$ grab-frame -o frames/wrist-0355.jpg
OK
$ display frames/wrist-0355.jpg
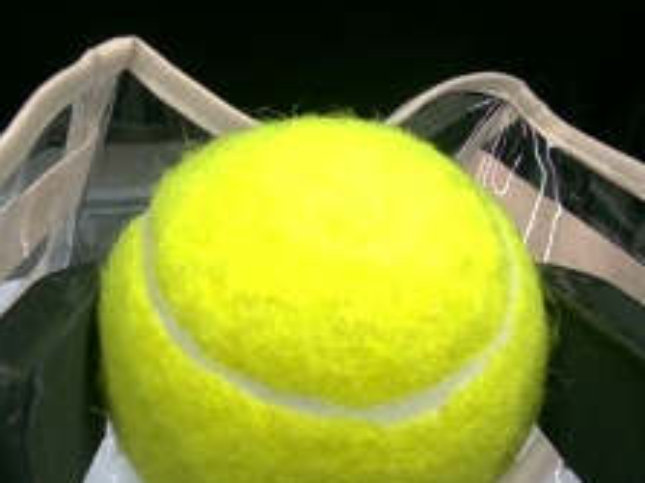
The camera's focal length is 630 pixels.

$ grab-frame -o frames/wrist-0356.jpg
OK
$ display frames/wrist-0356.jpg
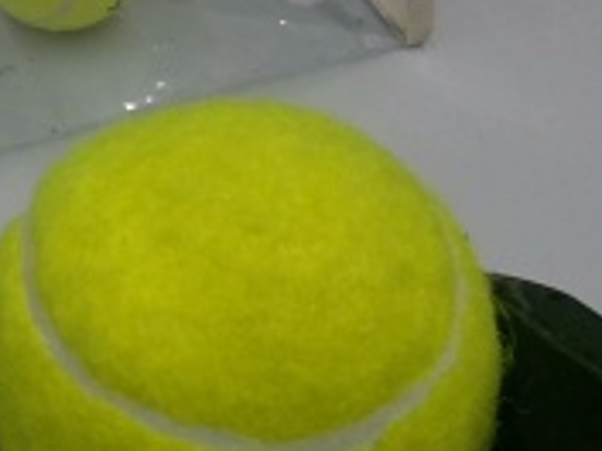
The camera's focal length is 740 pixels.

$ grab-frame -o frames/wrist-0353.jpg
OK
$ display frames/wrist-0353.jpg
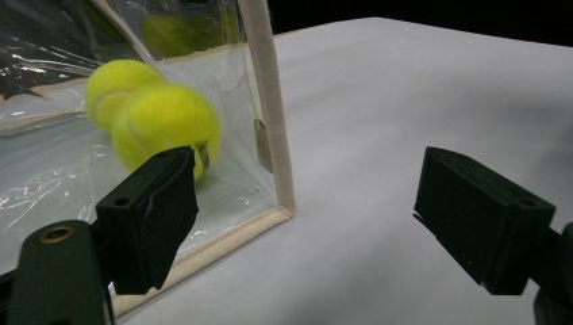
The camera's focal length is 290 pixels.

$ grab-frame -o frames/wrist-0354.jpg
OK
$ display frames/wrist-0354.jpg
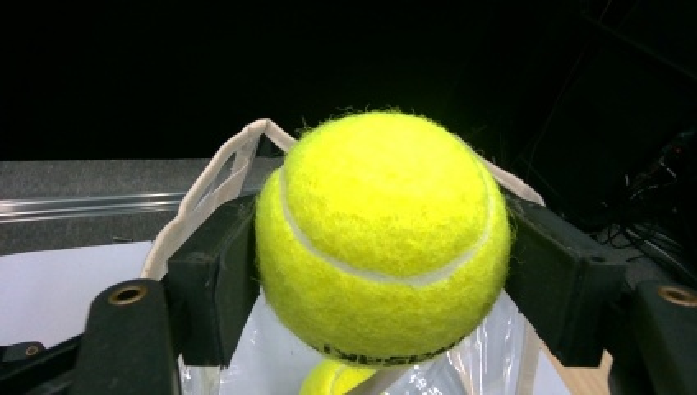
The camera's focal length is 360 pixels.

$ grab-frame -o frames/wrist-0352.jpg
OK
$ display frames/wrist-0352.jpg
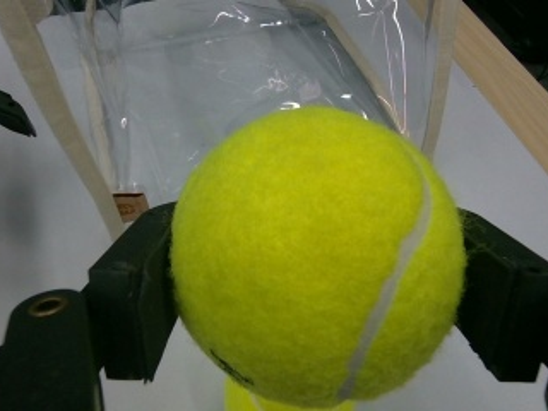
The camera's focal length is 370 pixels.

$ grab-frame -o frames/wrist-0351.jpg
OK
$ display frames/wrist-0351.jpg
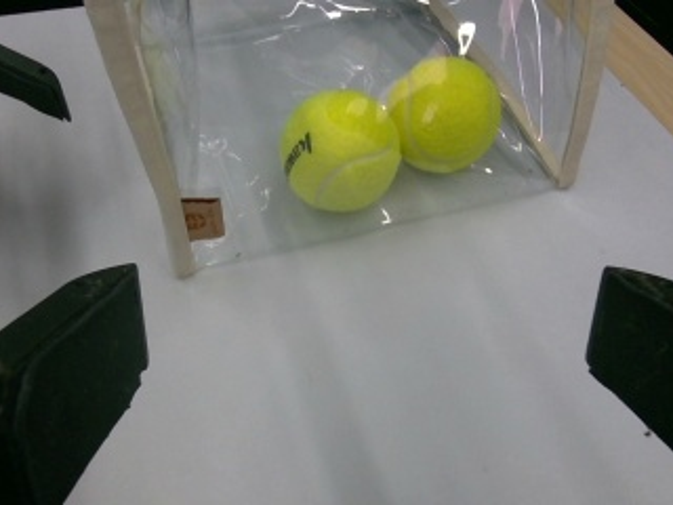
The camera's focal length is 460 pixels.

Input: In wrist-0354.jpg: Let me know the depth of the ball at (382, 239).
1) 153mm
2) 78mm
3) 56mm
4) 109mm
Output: 3
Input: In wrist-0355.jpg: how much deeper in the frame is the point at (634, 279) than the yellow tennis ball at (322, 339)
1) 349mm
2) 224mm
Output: 2
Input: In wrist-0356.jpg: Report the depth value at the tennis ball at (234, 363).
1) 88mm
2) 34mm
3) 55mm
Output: 3
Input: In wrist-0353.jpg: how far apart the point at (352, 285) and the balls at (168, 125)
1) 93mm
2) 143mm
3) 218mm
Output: 2
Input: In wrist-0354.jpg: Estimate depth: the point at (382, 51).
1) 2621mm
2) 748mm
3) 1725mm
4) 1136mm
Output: 4
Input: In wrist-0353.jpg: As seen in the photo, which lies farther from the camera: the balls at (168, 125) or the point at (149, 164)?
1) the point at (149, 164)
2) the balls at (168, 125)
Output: 2
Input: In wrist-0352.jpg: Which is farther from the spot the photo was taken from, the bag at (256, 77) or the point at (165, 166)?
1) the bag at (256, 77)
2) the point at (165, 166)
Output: 1
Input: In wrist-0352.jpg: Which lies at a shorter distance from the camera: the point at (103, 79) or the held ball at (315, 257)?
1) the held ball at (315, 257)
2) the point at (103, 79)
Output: 1
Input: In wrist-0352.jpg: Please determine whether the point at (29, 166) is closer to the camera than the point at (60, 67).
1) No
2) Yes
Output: 2
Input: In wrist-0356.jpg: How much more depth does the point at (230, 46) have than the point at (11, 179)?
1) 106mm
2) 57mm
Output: 2
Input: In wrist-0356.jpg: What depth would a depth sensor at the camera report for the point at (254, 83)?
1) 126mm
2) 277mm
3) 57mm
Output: 2
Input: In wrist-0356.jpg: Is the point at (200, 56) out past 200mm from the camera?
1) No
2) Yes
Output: 2
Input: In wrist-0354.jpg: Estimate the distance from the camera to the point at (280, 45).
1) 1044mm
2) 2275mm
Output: 1
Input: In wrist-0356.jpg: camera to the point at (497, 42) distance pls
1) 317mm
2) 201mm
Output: 1
